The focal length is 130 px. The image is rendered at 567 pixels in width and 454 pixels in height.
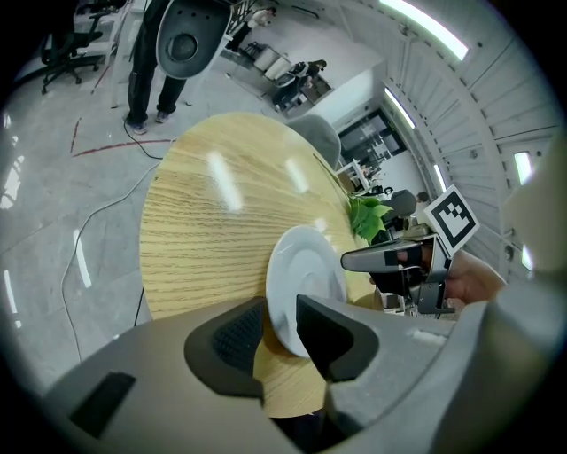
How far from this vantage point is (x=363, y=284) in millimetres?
295

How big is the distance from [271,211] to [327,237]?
12.8 centimetres

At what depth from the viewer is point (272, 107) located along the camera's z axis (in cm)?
241.8

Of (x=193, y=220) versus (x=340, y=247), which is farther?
(x=340, y=247)

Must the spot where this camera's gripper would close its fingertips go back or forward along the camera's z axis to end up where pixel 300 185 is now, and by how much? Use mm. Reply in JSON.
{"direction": "forward", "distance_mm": 118}

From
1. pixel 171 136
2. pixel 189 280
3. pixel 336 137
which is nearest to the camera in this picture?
pixel 189 280

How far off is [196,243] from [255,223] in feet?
0.20

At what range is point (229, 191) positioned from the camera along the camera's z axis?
0.12 meters

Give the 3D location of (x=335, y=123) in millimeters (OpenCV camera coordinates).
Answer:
(1834, -3613, 3735)

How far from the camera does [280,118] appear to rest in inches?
96.64

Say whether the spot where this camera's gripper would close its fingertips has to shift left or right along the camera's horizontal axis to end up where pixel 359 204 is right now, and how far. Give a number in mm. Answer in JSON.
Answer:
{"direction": "right", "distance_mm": 222}

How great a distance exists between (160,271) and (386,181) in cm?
587.7

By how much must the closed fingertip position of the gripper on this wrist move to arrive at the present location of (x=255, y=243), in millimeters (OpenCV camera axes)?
(-33, -39, 17)

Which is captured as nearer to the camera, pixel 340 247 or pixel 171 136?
pixel 340 247

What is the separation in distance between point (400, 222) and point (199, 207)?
18.593ft

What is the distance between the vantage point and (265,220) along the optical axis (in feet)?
0.48

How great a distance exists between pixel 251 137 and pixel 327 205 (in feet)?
0.65

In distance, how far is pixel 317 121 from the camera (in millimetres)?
525

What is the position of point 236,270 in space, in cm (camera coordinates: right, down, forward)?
(-3.7, 3.5, 10.4)

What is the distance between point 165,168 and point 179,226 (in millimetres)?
52

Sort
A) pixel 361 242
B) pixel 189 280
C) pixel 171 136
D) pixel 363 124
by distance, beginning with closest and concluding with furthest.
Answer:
1. pixel 189 280
2. pixel 361 242
3. pixel 171 136
4. pixel 363 124

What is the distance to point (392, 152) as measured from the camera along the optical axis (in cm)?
375.7

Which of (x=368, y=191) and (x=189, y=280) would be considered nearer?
(x=189, y=280)

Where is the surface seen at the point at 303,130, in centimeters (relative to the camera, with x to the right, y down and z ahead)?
(10.2, -46.4, 54.8)

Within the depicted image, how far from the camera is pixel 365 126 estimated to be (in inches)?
153.69

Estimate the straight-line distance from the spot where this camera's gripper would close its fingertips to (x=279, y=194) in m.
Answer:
0.12

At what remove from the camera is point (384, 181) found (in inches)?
161.55
